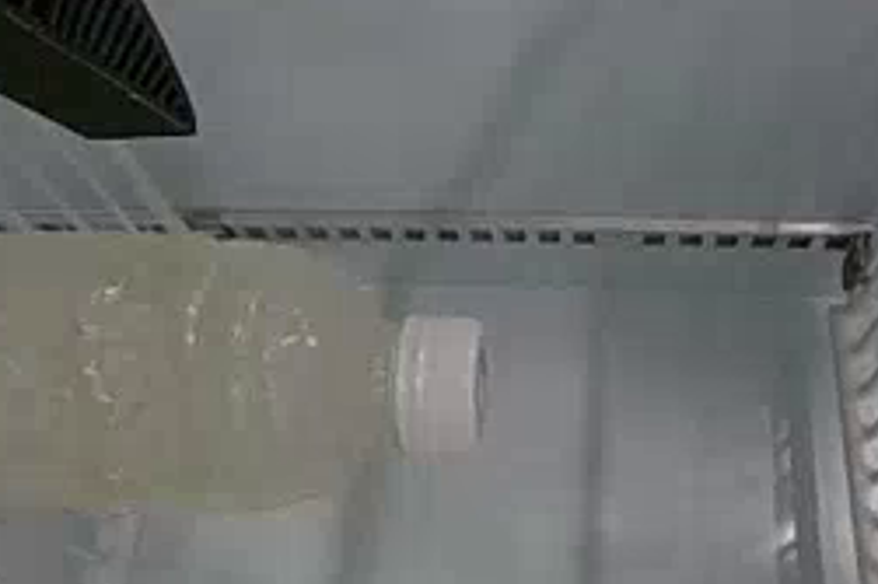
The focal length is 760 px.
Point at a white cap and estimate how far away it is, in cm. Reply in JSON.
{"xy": [439, 344], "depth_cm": 16.2}
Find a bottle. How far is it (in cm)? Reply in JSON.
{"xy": [117, 372], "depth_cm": 15.2}
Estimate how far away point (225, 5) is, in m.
0.23
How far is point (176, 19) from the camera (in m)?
0.24
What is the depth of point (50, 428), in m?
0.16
